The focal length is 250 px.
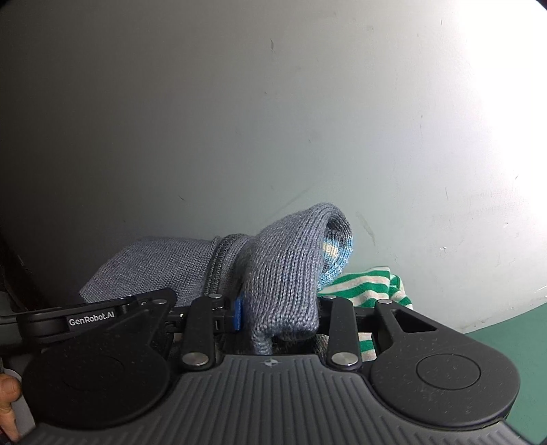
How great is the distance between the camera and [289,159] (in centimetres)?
26.1

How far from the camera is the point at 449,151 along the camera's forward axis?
0.656 ft

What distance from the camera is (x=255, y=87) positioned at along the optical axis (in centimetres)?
23.0

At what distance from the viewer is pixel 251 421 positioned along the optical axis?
3.8 centimetres

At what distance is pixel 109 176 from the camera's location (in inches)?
14.11

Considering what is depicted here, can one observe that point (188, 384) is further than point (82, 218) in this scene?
No

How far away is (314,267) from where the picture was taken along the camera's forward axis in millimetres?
109

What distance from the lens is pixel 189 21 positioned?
0.203m

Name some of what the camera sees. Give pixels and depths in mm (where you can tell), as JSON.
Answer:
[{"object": "knit garment", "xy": [283, 267], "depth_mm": 108}, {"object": "green mat", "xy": [513, 335]}, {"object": "green-and-white striped cloth", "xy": [369, 284]}]

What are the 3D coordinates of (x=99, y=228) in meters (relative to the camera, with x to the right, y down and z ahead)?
(-0.357, 0.006, 0.436)

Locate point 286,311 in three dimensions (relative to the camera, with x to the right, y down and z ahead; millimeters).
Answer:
(5, 33, 94)

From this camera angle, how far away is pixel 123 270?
0.520 ft

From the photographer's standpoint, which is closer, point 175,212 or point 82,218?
point 175,212

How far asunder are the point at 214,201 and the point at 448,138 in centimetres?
27.9

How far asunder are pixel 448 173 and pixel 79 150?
1.833 ft

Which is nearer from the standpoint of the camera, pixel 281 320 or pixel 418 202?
pixel 281 320

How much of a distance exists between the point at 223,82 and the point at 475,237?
332 millimetres

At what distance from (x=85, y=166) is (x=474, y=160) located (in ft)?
1.898
